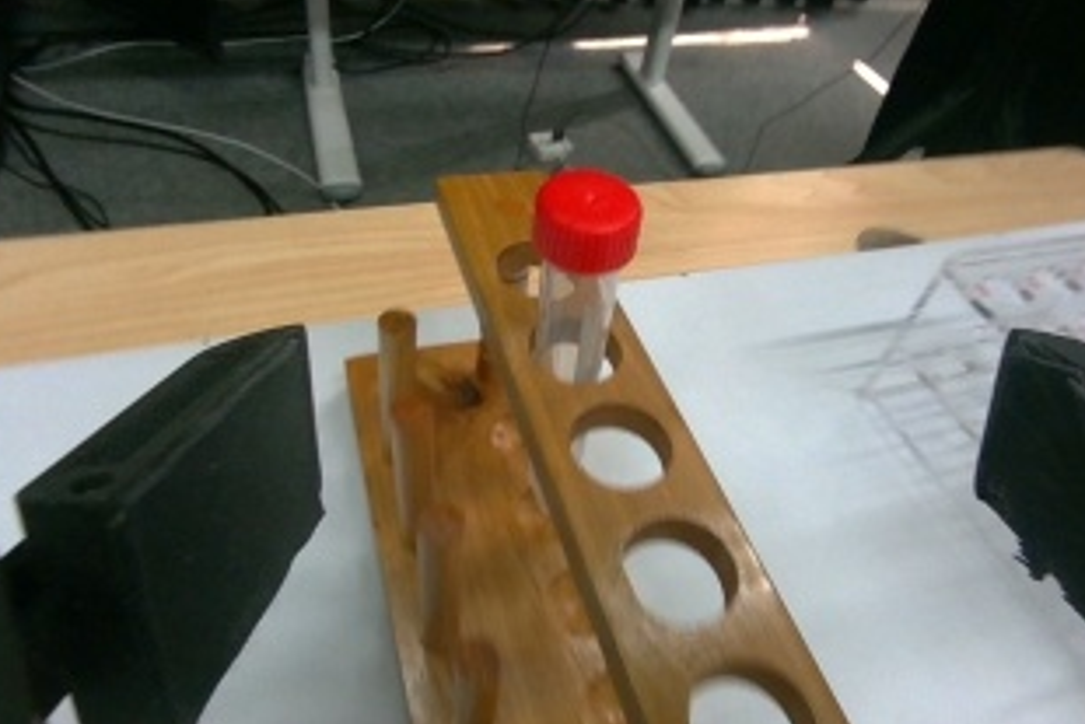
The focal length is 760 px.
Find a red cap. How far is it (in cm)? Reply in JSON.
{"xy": [589, 211], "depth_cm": 14.4}
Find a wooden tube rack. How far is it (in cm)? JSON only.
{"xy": [547, 669], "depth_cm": 19.8}
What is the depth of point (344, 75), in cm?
165.9
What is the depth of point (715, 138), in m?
1.704
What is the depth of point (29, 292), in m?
0.306
